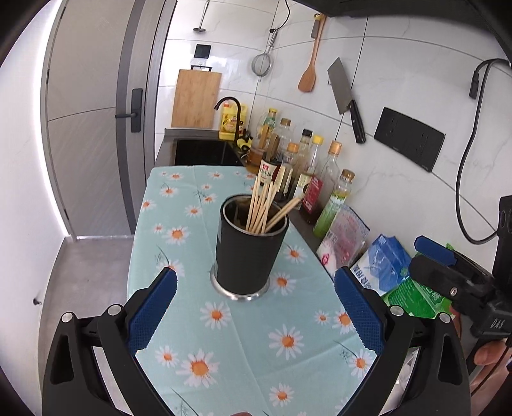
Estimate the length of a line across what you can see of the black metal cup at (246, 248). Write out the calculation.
Real size: about 9.9 cm
Opposite edges: (217, 238), (275, 258)
Size in the image = sqrt((275 - 217)^2 + (258 - 238)^2) = 61 px
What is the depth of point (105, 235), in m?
1.34
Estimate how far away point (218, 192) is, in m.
0.64
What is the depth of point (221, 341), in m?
0.27
